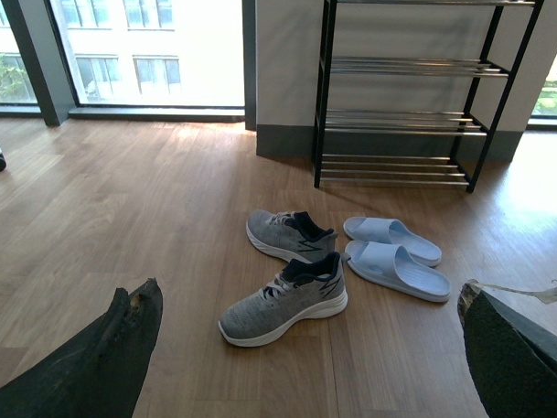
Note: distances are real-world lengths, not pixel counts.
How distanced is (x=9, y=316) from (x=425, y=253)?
89.3 centimetres

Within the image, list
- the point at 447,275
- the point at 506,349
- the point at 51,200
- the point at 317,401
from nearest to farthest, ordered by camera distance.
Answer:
the point at 506,349, the point at 317,401, the point at 447,275, the point at 51,200

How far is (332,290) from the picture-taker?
26.25 inches

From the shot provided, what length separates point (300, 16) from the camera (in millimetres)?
1062

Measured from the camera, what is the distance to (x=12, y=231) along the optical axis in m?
0.941

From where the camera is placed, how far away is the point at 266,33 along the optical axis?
3.585 ft

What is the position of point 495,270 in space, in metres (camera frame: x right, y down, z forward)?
(0.498, 0.141, 0.837)

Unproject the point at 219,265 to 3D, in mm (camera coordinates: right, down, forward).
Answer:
(-135, 131, 839)

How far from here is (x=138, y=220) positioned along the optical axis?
98.8 centimetres

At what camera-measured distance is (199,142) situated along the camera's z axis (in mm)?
1474

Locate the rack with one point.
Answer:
(402,91)

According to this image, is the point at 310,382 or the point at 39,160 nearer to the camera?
the point at 310,382

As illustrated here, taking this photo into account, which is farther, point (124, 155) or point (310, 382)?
point (124, 155)

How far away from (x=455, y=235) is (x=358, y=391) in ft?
1.767

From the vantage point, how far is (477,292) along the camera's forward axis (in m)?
0.091

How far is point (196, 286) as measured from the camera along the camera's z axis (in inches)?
30.76

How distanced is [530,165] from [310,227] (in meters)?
0.996

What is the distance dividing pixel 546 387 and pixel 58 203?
3.997 feet
